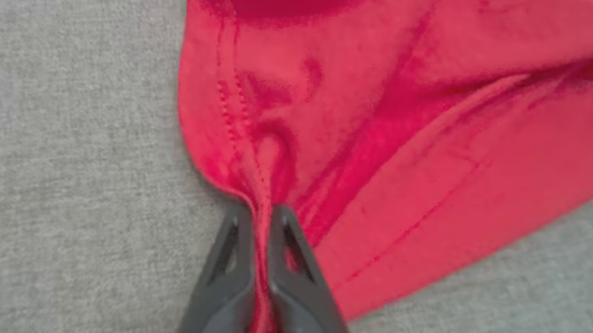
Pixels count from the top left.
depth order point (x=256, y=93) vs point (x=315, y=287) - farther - point (x=256, y=93)
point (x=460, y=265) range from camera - 11.1 centimetres
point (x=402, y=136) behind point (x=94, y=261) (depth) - 2.8 centimetres
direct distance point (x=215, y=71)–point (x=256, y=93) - 1.5 centimetres
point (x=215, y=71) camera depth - 12.3 centimetres
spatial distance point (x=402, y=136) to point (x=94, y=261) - 8.4 centimetres
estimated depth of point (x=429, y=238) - 11.1 centimetres
